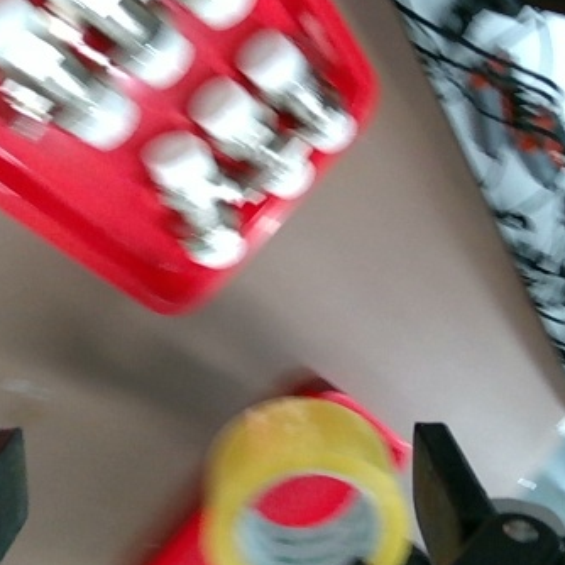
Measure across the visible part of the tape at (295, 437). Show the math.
Real span ≈ 10.8 cm
Edges: (207, 493), (401, 493)
Span in pixels = 401 - 207 = 194 px
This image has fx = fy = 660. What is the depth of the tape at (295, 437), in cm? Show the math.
Distance from the camera = focal length · real span / span in pixels = 660 · 10.8 / 194 = 36.7 cm
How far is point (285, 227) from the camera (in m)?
0.605
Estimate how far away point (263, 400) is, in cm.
69.9
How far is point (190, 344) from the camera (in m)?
0.603
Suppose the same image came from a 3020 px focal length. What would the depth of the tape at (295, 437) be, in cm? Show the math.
Distance from the camera = focal length · real span / span in pixels = 3020 · 10.8 / 194 = 168.1 cm
